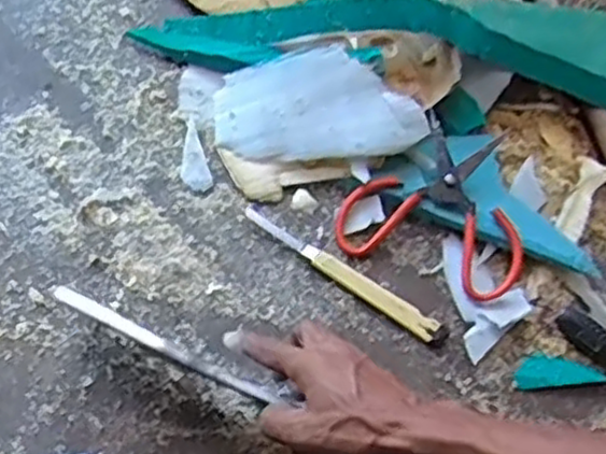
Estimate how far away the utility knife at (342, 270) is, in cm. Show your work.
Edge pixels: (245, 208), (444, 341)
Physical size across the line of sight ≈ 21.3 cm
Size in pixels = √((444 − 245)² + (341 − 208)²) = 239 px
Focal length ≈ 770 px
Depth = focal length × physical size ÷ size in pixels = 770 × 21.3 ÷ 239 = 68.6 cm
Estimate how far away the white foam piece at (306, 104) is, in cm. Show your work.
Edge pixels: (210, 117), (420, 105)
Physical size across the line of sight ≈ 19.0 cm
Size in pixels = √((420 − 210)² + (117 − 105)²) = 210 px
Depth = focal length × physical size ÷ size in pixels = 770 × 19.0 ÷ 210 = 69.7 cm
